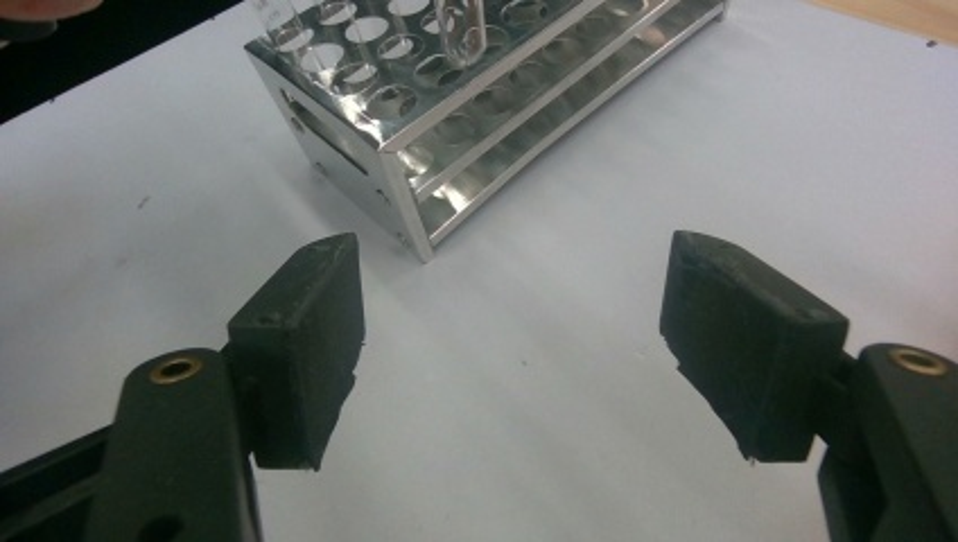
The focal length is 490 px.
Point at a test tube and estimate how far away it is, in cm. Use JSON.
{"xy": [459, 35], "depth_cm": 19.5}
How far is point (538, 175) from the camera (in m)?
0.249
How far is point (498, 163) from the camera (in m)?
0.229
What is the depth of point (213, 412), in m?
0.061
